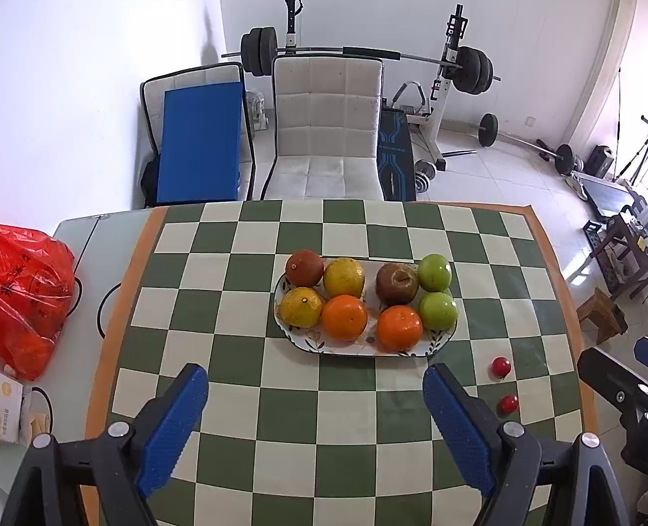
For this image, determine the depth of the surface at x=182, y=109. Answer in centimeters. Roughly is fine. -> 89 cm
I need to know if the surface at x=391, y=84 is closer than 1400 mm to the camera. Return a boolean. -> false
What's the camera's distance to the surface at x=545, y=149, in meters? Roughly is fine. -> 2.10 m
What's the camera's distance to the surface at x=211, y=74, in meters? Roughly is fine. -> 0.88 m
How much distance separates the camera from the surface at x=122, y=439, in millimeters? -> 61 mm
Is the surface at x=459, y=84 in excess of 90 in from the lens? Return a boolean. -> false
